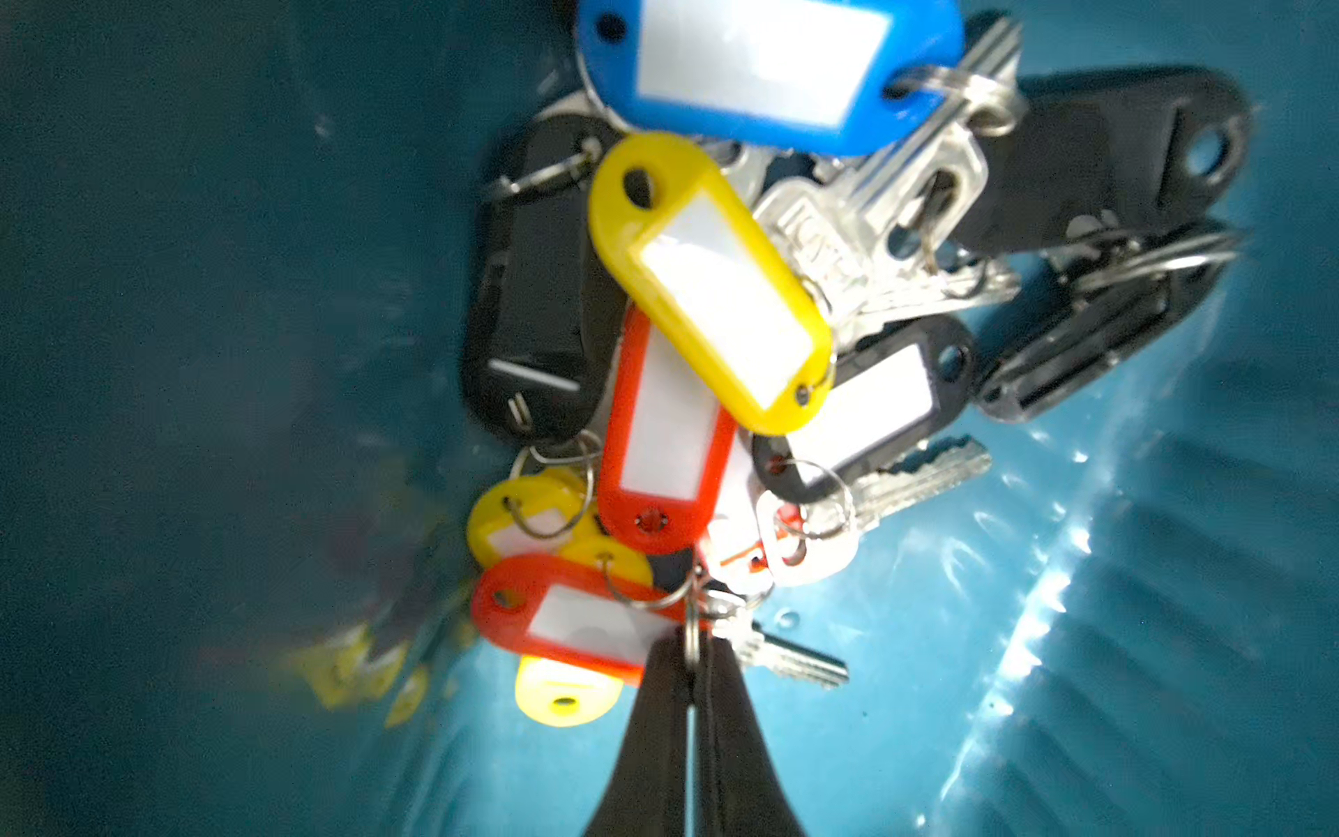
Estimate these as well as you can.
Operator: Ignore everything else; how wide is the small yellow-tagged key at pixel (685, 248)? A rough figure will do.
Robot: About 2 centimetres, judging by the image.
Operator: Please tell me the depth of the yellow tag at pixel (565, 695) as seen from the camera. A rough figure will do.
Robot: 10 centimetres, roughly.
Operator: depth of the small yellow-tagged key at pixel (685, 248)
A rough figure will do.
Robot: It's 7 centimetres away.
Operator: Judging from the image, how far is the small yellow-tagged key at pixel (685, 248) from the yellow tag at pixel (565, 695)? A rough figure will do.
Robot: Roughly 9 centimetres in a straight line.
